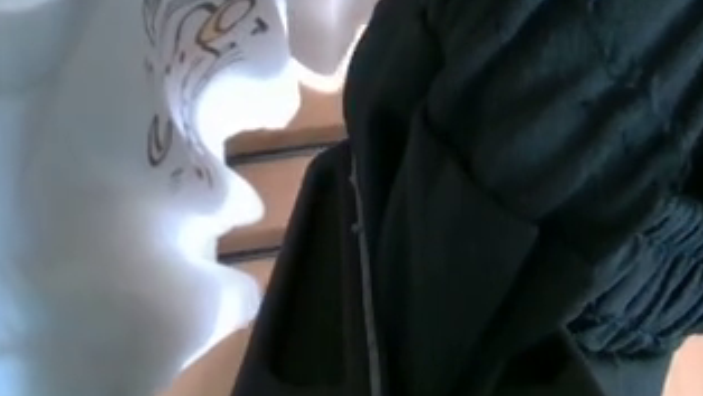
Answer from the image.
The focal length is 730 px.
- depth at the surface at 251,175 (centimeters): 120.9
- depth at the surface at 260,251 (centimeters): 118.7
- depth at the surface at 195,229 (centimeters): 52.7
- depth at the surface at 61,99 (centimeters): 25.6
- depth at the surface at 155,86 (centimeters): 39.2
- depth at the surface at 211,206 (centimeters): 56.8
